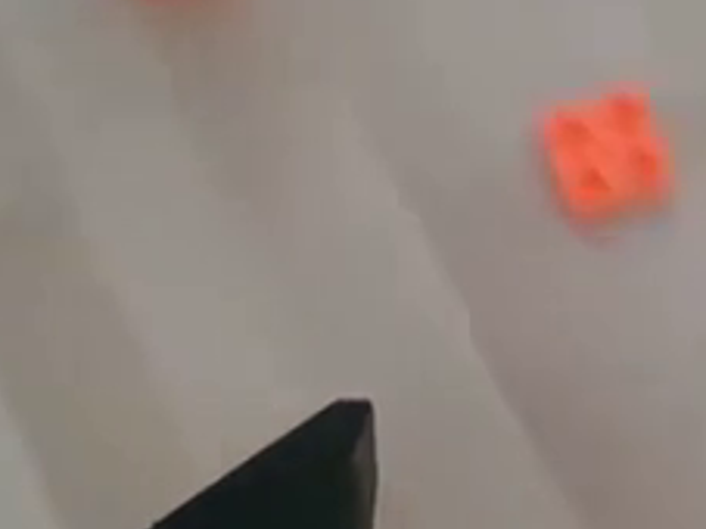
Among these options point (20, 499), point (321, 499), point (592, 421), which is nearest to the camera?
point (321, 499)

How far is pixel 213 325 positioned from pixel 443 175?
8.6 cm

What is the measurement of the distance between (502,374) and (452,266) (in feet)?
0.12

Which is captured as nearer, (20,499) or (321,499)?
(321,499)

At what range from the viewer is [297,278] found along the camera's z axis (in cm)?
32.0

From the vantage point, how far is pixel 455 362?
1.011ft

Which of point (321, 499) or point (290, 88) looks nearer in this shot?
point (321, 499)

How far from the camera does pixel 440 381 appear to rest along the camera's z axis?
1.011 ft

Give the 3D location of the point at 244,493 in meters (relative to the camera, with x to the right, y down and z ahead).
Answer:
(-0.009, 0.019, 0.084)

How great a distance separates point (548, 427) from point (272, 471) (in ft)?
0.74

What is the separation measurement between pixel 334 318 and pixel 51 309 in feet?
0.30

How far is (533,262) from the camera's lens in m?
0.31

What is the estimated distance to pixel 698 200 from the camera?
30.2 cm

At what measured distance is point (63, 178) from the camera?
0.34 meters

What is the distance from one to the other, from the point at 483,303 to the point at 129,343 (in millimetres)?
112

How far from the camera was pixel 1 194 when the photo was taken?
1.114 ft

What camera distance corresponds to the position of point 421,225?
12.41 inches

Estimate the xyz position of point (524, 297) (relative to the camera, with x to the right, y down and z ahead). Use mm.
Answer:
(53, 10, 307)

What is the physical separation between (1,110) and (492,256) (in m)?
0.17

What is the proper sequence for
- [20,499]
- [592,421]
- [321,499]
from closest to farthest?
1. [321,499]
2. [592,421]
3. [20,499]

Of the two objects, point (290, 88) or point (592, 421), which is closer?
point (592, 421)

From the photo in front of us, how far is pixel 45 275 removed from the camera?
0.33 meters

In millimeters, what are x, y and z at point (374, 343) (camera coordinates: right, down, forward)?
(8, 25, 313)
